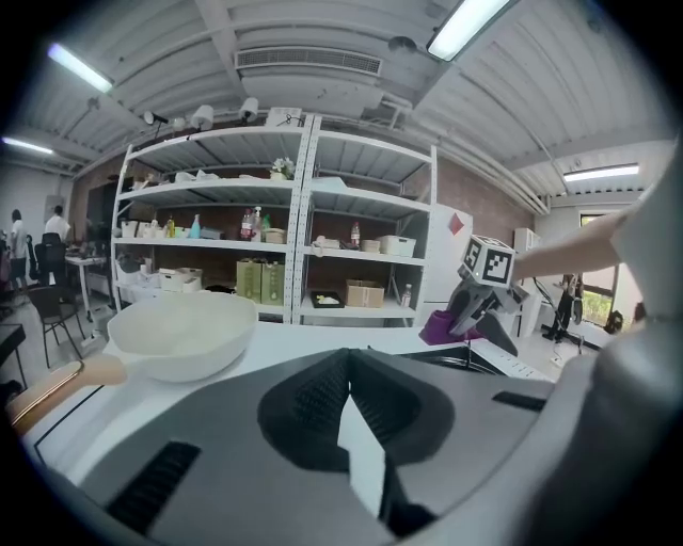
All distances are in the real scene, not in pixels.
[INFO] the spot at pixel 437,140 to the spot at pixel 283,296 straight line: 2361 millimeters
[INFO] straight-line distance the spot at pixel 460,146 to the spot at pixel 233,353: 2696 millimeters
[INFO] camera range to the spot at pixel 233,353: 218 millimeters
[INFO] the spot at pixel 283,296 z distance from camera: 1084 millimeters
